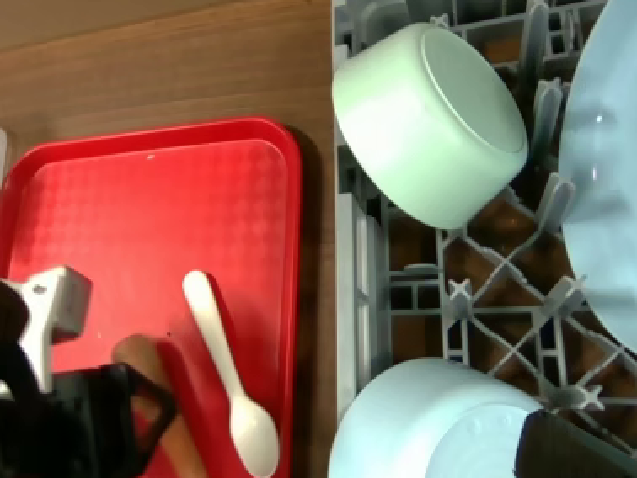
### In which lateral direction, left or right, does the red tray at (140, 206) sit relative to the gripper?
Left

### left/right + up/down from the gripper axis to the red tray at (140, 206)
10.3 centimetres left and 10.1 centimetres down

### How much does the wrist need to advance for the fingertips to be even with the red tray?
36.7 centimetres

